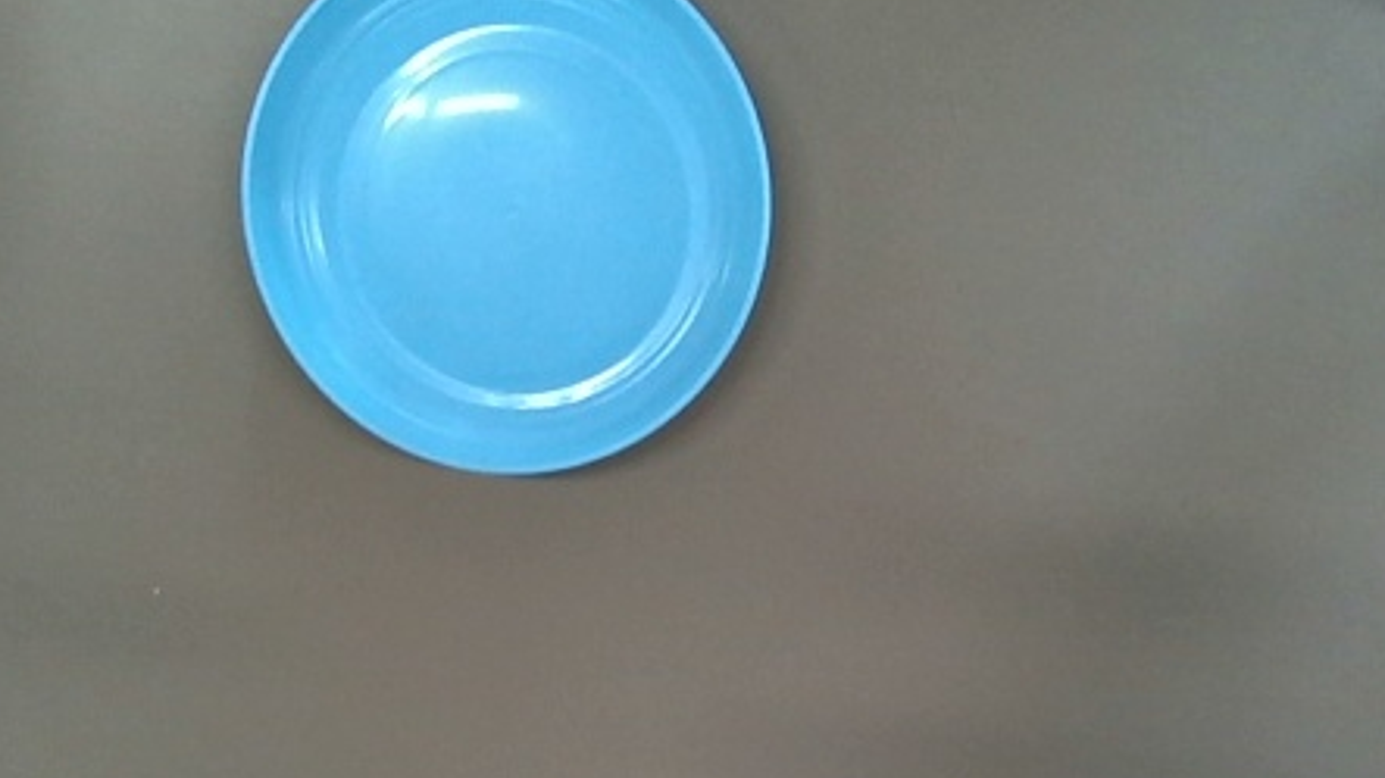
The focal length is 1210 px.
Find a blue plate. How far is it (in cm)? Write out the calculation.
Location: (511, 195)
Edge pixels: (311, 3), (700, 392)
Span in the image = sqrt((700 - 311)^2 + (392 - 3)^2) = 550 px
Physical span: about 20.3 cm
Distance = focal length * physical span / span in the image = 1210 * 20.3 / 550 = 44.7 cm
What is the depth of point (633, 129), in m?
0.459
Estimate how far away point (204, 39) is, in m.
0.465
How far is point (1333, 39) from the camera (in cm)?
44.1
